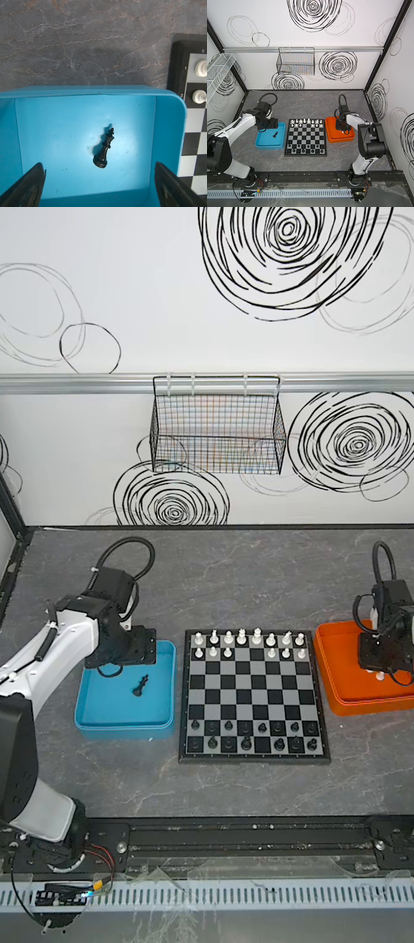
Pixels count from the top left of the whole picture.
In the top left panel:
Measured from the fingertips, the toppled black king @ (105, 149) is 7 cm away.
